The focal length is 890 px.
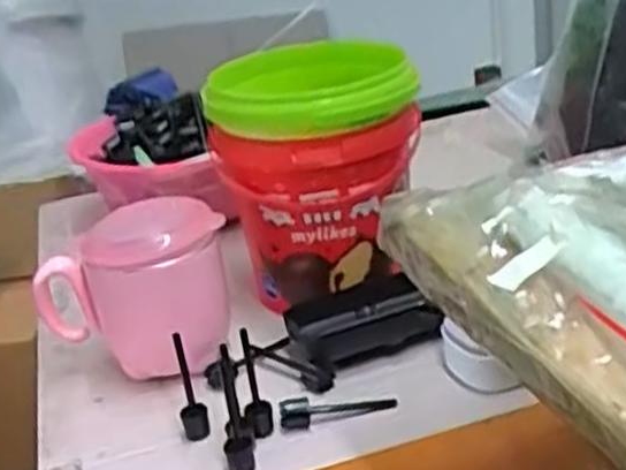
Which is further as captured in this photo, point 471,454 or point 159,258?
point 159,258

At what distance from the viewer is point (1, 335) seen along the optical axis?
151.8 cm

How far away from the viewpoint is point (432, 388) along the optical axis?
1.627 feet

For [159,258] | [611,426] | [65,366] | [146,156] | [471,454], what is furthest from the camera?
[146,156]

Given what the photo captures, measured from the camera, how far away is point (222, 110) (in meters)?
0.558

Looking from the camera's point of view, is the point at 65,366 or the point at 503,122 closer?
the point at 65,366

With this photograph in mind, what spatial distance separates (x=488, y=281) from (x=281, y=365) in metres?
0.255

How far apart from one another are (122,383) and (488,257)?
0.306 meters

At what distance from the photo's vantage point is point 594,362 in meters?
0.249

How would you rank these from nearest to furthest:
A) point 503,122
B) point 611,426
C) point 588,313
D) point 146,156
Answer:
point 611,426, point 588,313, point 146,156, point 503,122

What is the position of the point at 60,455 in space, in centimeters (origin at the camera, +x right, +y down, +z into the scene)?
(-13.8, 12.1, 49.0)

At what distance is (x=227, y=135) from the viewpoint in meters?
0.560

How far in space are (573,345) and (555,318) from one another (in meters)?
0.014

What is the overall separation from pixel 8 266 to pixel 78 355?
101.5 centimetres

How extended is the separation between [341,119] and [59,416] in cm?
24.0

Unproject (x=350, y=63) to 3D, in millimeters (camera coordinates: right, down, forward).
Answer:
(26, -119, 619)

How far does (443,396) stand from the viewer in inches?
19.33

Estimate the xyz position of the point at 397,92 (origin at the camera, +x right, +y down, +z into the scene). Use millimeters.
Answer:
(50, -84, 522)

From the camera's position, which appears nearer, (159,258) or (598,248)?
(598,248)

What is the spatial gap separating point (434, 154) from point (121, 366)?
15.56 inches

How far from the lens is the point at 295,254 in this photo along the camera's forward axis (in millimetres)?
555

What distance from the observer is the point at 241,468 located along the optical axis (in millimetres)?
448

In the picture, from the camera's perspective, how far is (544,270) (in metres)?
0.288
